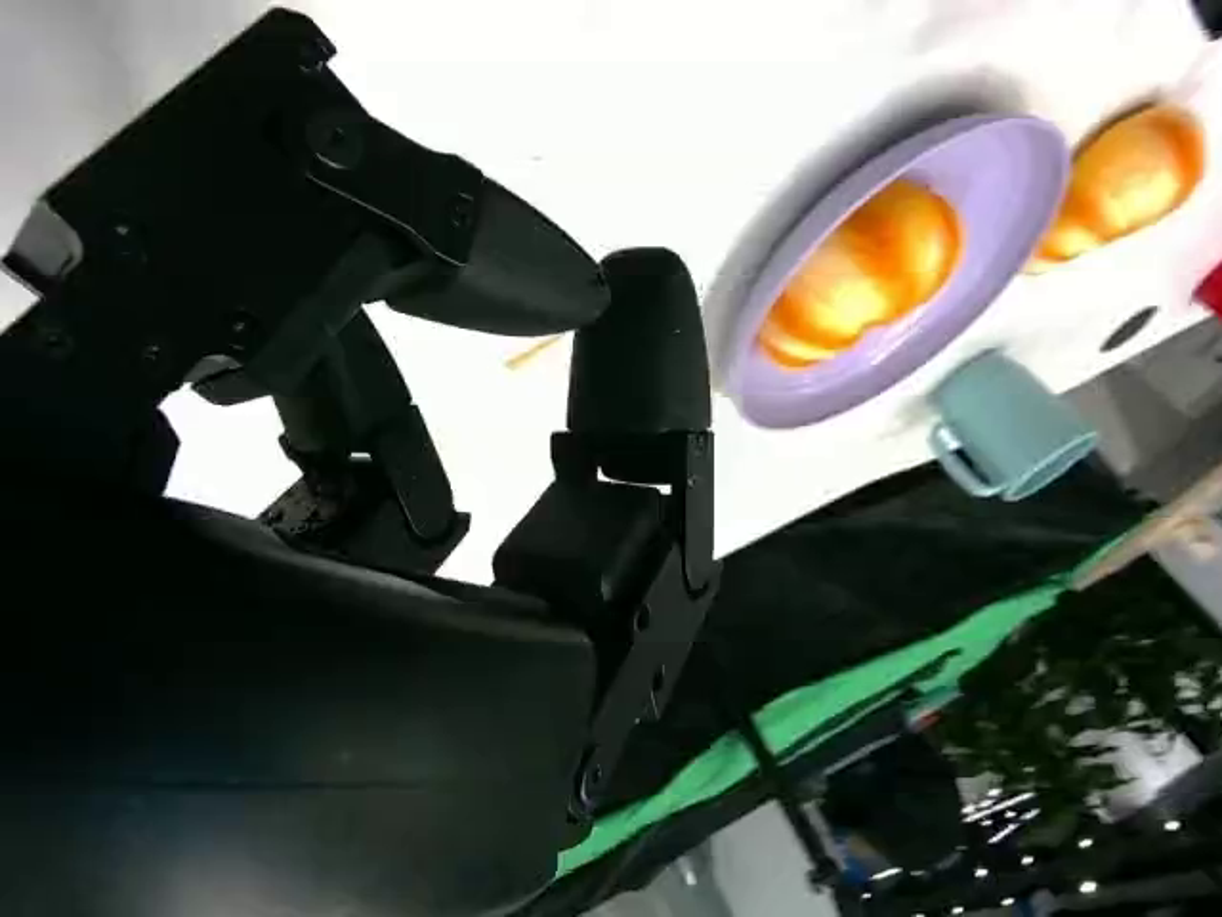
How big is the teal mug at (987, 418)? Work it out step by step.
Actual span ≈ 11.4 cm
Edge pixels: (947, 378), (1051, 482)
Apparent span = √((1051 − 947)² + (482 − 378)²) = 147 px
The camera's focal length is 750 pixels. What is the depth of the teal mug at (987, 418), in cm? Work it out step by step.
Depth = focal length × actual span / apparent span = 750 × 11.4 / 147 = 58.2 cm
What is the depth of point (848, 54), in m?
0.268
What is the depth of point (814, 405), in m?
0.438
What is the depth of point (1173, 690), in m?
3.649
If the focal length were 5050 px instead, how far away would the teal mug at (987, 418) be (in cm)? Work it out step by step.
Depth = focal length × actual span / apparent span = 5050 × 11.4 / 147 = 391.6 cm
